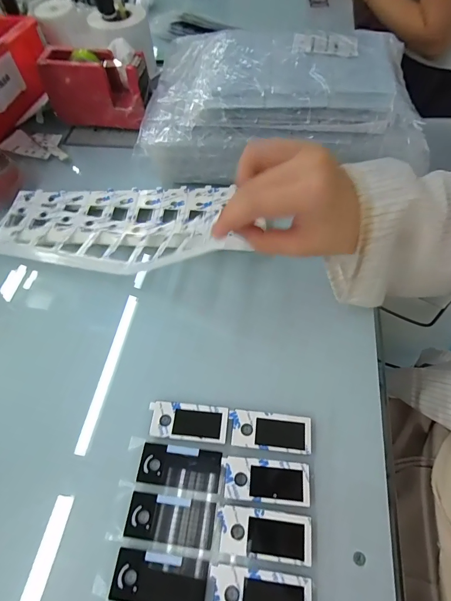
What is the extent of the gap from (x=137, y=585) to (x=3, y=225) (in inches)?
14.19

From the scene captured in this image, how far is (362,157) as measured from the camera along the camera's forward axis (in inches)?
14.03

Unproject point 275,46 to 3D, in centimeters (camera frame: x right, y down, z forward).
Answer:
(5.6, -28.2, 38.0)

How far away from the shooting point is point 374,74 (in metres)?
0.344

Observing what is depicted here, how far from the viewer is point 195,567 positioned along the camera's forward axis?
218 millimetres

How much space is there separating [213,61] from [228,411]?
36.7 cm

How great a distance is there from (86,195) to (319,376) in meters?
0.325

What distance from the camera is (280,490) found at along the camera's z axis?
0.789 ft

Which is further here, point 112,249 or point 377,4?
point 377,4

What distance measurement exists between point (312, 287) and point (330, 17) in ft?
2.512

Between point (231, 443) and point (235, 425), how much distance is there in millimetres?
13

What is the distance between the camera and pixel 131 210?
38.1cm

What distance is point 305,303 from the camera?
0.334 m

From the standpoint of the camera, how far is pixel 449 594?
267 mm

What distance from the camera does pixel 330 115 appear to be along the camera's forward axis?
33.8 cm

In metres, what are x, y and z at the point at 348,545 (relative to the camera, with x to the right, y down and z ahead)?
(0.083, 0.165, 0.230)

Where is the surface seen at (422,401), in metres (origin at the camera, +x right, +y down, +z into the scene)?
(0.199, 0.102, 0.345)

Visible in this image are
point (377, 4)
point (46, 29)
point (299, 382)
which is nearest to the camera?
point (299, 382)

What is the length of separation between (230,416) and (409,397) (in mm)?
219

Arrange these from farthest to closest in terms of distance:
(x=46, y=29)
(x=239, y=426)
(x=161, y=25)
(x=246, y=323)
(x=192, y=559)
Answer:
(x=161, y=25)
(x=46, y=29)
(x=246, y=323)
(x=239, y=426)
(x=192, y=559)

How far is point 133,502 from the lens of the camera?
240mm

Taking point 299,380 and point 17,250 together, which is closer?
point 299,380
